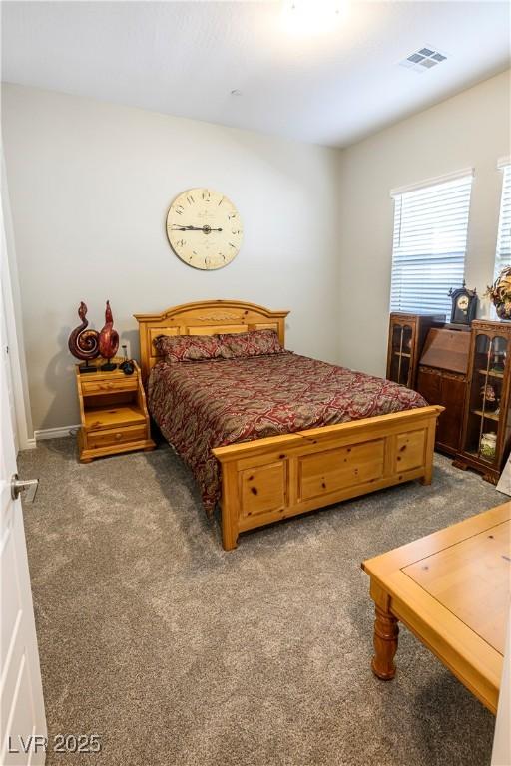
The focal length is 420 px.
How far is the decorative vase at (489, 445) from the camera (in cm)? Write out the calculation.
Opposite edges: (490, 432), (488, 459)
Real size: about 19.4 cm
Size in the image = sqrt((490 - 488)^2 + (459 - 432)^2) = 27 px
Depth = focal length * real size / size in the image = 420 * 19.4 / 27 = 301.8 cm
